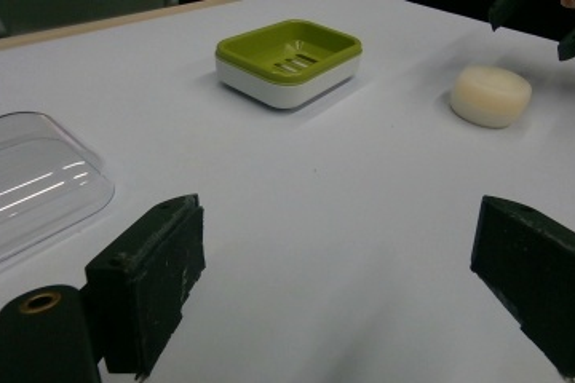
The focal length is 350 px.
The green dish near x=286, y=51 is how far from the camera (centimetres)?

36.6 centimetres

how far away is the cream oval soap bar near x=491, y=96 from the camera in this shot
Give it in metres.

0.299 metres

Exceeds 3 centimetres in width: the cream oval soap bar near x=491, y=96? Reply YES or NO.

YES

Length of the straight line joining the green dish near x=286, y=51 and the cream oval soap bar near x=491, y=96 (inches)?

8.0 inches

